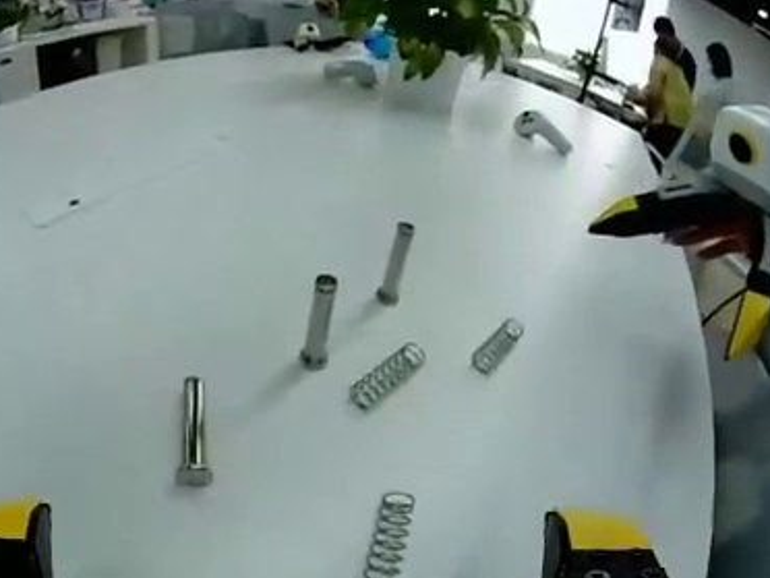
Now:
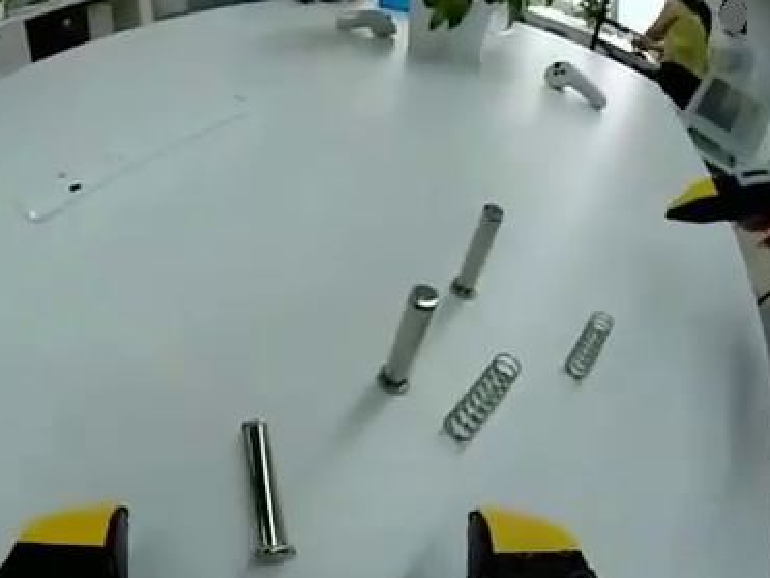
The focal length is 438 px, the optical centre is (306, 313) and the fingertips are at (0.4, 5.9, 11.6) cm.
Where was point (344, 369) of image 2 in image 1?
[273, 350]
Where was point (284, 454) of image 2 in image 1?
[214, 406]
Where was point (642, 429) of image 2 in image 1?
[547, 419]
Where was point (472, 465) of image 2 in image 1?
[373, 430]
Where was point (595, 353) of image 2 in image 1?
[503, 353]
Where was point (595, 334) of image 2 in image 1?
[505, 337]
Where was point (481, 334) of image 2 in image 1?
[396, 331]
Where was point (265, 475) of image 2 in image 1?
[197, 415]
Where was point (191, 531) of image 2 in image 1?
[130, 470]
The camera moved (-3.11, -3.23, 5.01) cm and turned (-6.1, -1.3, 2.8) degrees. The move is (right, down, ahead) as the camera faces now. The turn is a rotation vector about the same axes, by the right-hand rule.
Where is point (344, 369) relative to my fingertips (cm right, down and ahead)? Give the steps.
In image 1: (273, 350)
Lens distortion: small
Corrected for the turn = (273, 350) rotated by (6.1, 1.3, -2.8) degrees = (284, 305)
Disparity in y = 305 - 369 = -64 px
Pixels from centre = 305 - 313 = -8 px
Depth = (focal length * move down - pixels from centre * move ahead) / disparity = (438 * (-3.23) - (-8) * 5.01) / (-64) = (-1414.74 - (-40.08)) / (-64) = -1374.66 / (-64) = 21.5 cm
Right of the camera = (x - centre x) * depth / focal length = (344 - 306) * 21.5 / 438 = 1.9 cm
Down from the camera = (y - centre y) * depth / focal length = (369 - 313) * 21.5 / 438 = 2.7 cm
Offset = (right, down, depth) - fingertips = (1.9, 2.7, 21.5) - (0.4, 5.9, 11.6) = (1.5, -3.2, 9.9) cm
Between the fingers? no
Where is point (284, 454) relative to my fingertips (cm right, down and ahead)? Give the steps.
In image 1: (214, 406)
Lens distortion: small
Corrected for the turn = (214, 406) rotated by (6.1, 1.3, -2.8) degrees = (229, 362)
Disparity in y = 362 - 454 = -92 px
Pixels from centre = 362 - 313 = 49 px
Depth = (focal length * move down - pixels from centre * move ahead) / disparity = (438 * (-3.23) - 49 * 5.01) / (-92) = (-1414.74 - 245.49) / (-92) = -1660.23 / (-92) = 18.0 cm
Right of the camera: about -0.9 cm
Down from the camera: about 6.0 cm
Offset = (right, down, depth) - fingertips = (-0.9, 6.0, 18.0) - (0.4, 5.9, 11.6) = (-1.3, 0.1, 6.4) cm
Between the fingers? no
